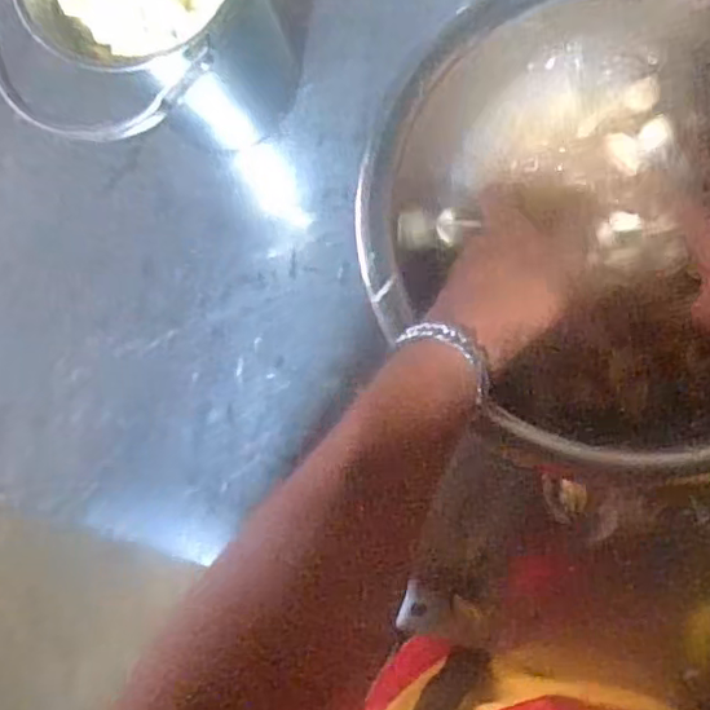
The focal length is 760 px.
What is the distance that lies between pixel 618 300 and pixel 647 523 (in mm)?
141

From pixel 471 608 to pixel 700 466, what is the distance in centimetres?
17.2

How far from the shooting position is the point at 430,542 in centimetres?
48.3

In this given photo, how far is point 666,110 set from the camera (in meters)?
0.469

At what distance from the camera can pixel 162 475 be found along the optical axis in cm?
53.1

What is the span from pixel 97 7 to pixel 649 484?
437 millimetres

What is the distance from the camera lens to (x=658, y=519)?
1.476 ft

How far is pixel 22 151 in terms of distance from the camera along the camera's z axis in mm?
597

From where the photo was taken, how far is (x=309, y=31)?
55.8cm

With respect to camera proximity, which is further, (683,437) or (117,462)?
(117,462)

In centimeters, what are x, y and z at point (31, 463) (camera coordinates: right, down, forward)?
(-21.9, 7.6, 55.1)

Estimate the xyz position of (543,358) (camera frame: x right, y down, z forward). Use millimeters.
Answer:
(114, 3, 444)

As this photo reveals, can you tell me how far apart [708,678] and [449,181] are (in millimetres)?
349

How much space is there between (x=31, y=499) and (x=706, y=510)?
45.3cm

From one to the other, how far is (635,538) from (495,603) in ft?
0.326

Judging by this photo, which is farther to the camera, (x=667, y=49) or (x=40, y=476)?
(x=40, y=476)

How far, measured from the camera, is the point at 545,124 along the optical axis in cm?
47.6

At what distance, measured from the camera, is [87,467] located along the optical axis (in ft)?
1.781

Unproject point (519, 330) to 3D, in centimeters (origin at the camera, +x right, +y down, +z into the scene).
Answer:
(7.9, -1.1, 35.5)

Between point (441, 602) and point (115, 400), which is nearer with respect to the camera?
point (441, 602)

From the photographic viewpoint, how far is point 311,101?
21.38 inches
